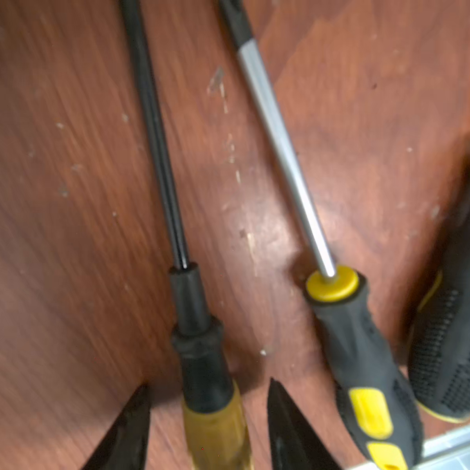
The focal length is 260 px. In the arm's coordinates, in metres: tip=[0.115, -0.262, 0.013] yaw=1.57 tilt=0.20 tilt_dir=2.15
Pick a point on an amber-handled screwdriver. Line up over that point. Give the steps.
Amber-handled screwdriver: at (214, 431)
Where the gripper would land: (213, 387)
Error right in the image ≈ -0.002 m
Error up in the image ≈ -0.001 m
Image right, in the arm's axes = (cos(yaw), sin(yaw)) = (cos(1.57), sin(1.57)) = (0.001, 1.000)
Image up, in the arm's axes = (-sin(yaw), cos(yaw)) = (-1.000, 0.001)
Move = error right * image right + error up * image up = -0.002 * (0.001, 1.000) + (-0.001) * (-1.000, 0.001) = (0.001, -0.002) m
New position = tip + move = (0.115, -0.262) + (0.001, -0.002) = (0.116, -0.264) m
Length of the move = sqrt(0.001^2 + (-0.002)^2) = 0.002 m
Lined up to begin with (within 0.02 m)? 0.002 < 0.02, so yes
